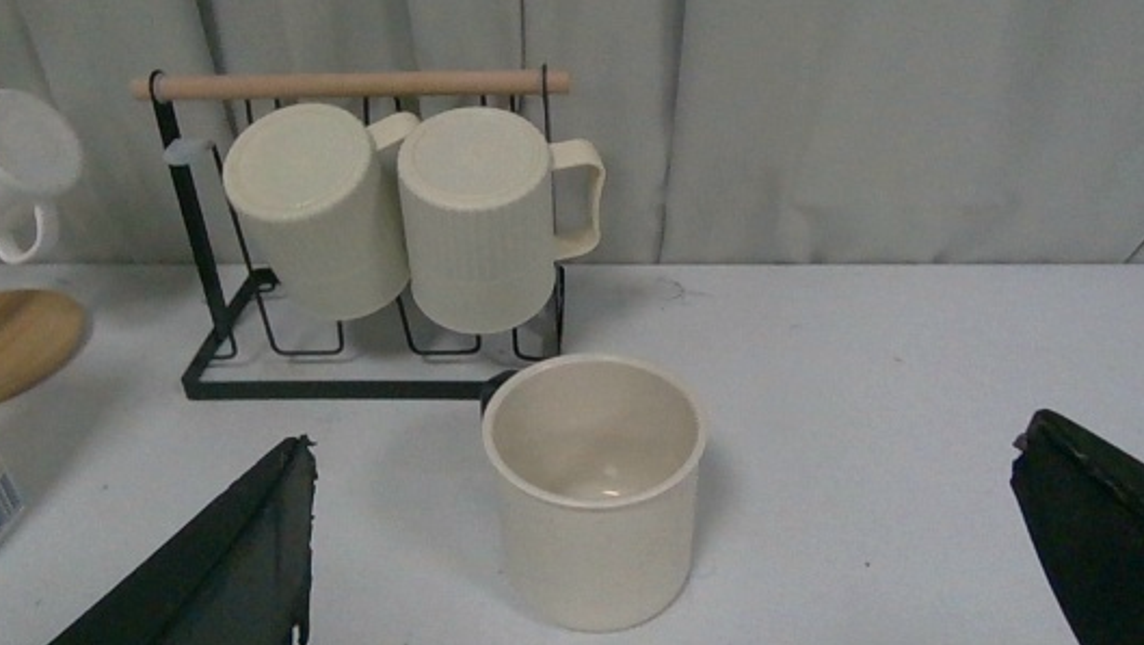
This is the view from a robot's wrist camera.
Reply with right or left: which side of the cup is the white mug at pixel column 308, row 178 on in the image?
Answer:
left
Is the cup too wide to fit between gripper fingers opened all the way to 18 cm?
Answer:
no
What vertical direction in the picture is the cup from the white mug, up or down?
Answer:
down
